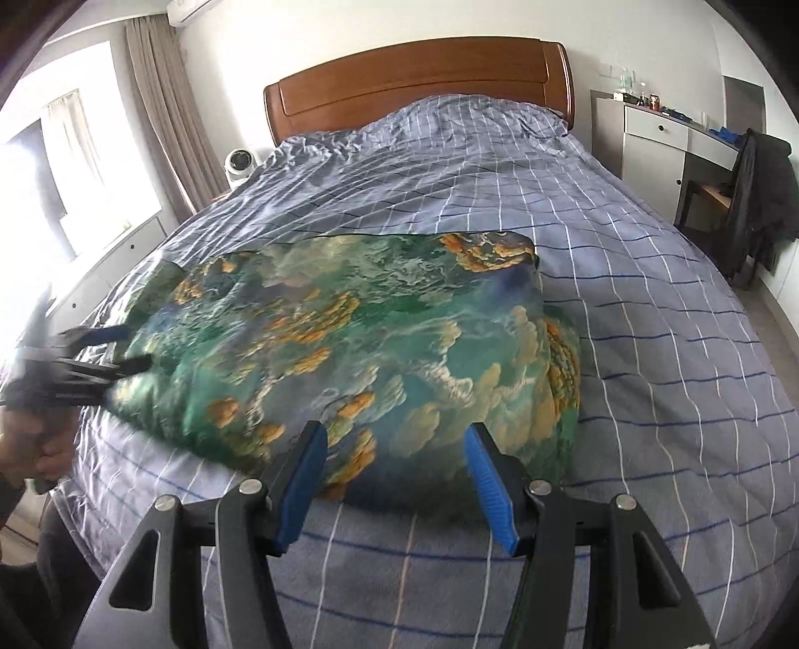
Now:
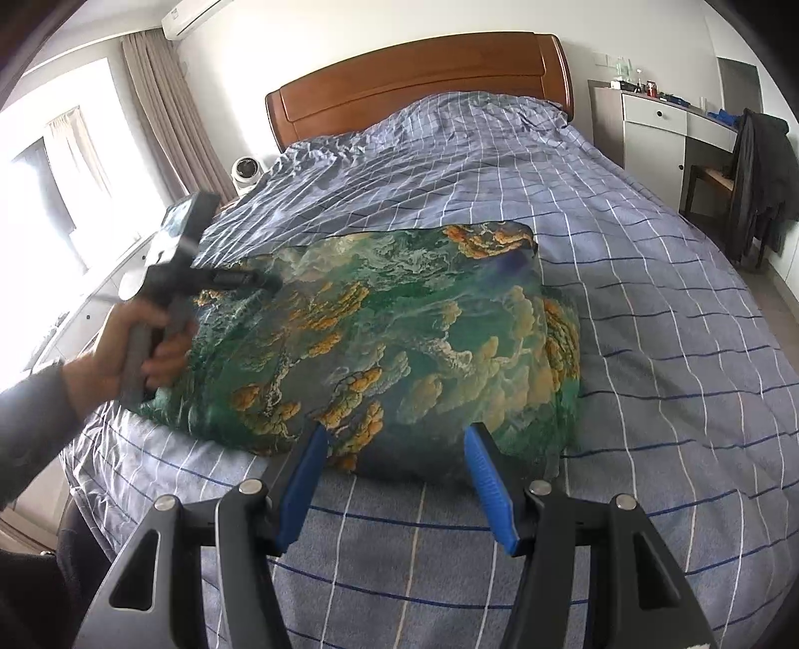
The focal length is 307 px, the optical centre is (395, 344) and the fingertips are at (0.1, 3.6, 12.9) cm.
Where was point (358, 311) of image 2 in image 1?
[347, 325]
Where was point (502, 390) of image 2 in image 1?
[504, 423]
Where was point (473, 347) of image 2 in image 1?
[473, 374]
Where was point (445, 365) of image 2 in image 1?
[443, 393]
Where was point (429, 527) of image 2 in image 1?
[419, 557]
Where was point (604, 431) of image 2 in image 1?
[601, 459]
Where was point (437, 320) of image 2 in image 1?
[434, 341]
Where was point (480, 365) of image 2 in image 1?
[481, 395]
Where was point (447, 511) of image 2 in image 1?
[438, 542]
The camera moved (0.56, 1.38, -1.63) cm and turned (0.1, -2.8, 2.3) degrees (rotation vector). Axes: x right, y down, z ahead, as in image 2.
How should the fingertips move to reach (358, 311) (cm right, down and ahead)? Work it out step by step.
Match in image 1: (347, 325)
Lens distortion: small
With the camera's turn undone = (347, 325) rotated by (-0.1, 2.8, -2.3) degrees = (362, 327)
Parallax in y = 327 - 311 = 16 px
Pixels from centre = 327 - 344 = -17 px
Depth = (focal length * move down - pixels from centre * move ahead) / parallax = (307 * 1.38 - (-17) * (-1.63)) / 16 = (423.66 - 27.71) / 16 = 395.95 / 16 = 24.7 cm
Right of the camera = (x - centre x) * depth / focal length = (358 - 395) * 24.7 / 307 = -3.0 cm
Down from the camera = (y - centre y) * depth / focal length = (311 - 344) * 24.7 / 307 = -2.7 cm
From the fingertips = (right, down, depth) - fingertips = (-3.0, -2.7, 24.7) - (0.1, 3.6, 12.9) = (-3.1, -6.3, 11.8) cm
Between the fingers? no
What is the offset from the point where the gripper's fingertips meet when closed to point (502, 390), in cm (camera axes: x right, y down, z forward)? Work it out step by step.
Match in image 1: (504, 423)
Lens distortion: too large to triangulate
Depth: about 16.8 cm
Right of the camera: about 6.2 cm
Down from the camera: about 2.6 cm
From the fingertips = (right, down, depth) - fingertips = (6.2, 2.6, 16.8) - (0.1, 3.6, 12.9) = (6.1, -1.0, 3.9) cm
Between the fingers? no
